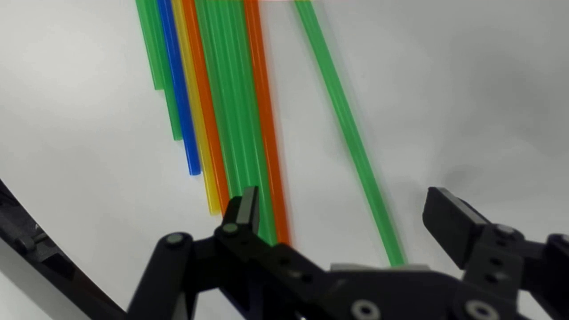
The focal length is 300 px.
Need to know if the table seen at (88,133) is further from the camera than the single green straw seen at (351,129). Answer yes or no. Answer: Yes.
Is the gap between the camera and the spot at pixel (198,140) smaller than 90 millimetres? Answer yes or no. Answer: No.
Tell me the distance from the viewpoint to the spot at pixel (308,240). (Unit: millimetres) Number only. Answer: 201
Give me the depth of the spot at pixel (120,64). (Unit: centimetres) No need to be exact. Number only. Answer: 22
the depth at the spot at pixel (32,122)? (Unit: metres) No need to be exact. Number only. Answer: 0.28
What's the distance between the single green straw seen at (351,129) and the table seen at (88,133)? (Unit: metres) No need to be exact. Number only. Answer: 0.22
